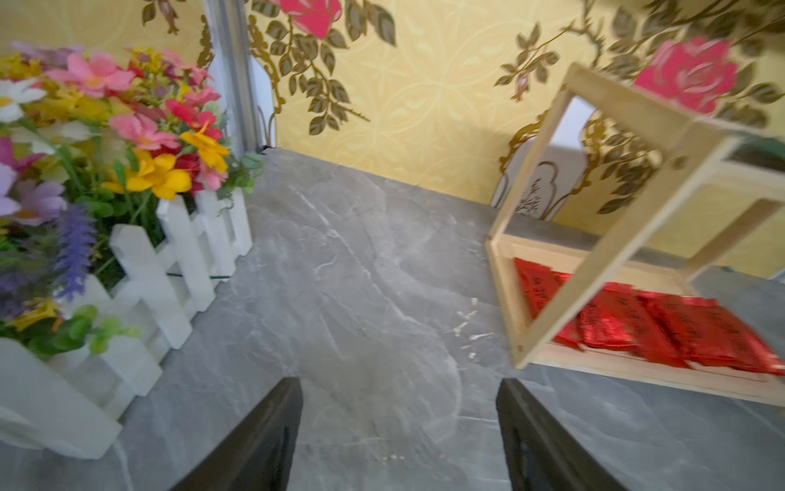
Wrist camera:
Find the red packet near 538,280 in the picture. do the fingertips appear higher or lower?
The fingertips are lower in the picture.
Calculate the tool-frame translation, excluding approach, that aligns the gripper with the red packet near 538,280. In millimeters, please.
You'd move 164 mm to the right and 93 mm down.
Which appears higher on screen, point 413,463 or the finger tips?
In the photo, the finger tips appear higher than point 413,463.
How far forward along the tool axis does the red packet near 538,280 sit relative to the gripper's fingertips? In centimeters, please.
Something like 19.6 cm.
